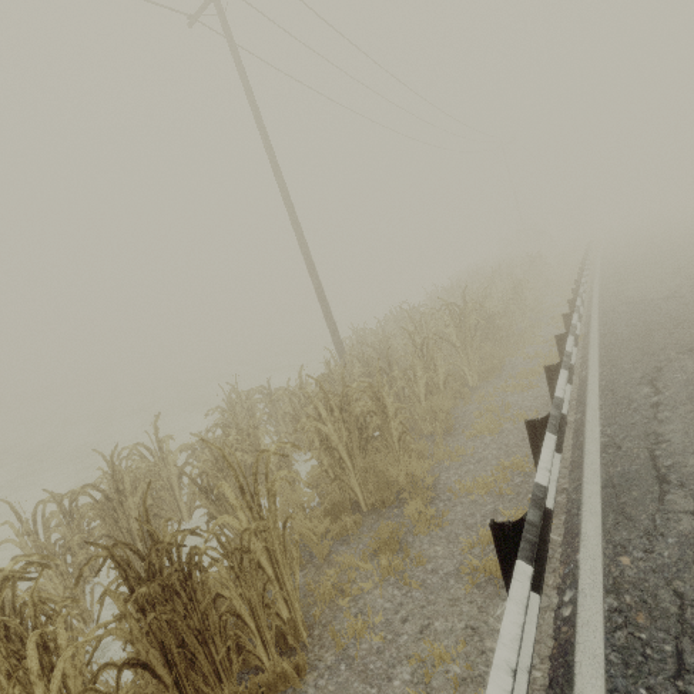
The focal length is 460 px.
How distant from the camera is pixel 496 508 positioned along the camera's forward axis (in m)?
5.12

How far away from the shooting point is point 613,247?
108 ft

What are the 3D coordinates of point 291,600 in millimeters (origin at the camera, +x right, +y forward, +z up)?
(-478, 3796, -2167)

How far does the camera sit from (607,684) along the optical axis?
106 inches

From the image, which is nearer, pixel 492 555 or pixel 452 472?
pixel 492 555

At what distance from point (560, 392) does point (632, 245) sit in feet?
96.0

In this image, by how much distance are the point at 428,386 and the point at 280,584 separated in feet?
15.4

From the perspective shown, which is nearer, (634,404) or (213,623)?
(213,623)

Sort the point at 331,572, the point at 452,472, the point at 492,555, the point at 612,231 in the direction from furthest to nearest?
the point at 612,231
the point at 452,472
the point at 331,572
the point at 492,555

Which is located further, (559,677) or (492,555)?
(492,555)

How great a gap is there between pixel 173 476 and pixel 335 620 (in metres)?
4.53

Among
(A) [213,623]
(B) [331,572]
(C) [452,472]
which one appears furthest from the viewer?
(C) [452,472]

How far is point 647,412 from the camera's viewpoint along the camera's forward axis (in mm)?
5991

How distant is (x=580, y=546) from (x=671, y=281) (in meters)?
13.1

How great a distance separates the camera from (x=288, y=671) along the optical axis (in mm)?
3384

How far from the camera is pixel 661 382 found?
6785 millimetres

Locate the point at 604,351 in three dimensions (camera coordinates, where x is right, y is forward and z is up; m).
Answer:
(5.11, 9.25, -0.11)

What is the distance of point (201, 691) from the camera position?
319cm

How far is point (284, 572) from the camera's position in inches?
146

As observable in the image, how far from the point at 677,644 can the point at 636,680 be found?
1.24ft

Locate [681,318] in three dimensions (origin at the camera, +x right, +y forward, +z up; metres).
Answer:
(6.94, 9.75, 0.56)

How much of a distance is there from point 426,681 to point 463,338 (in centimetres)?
740

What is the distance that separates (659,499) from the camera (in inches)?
166
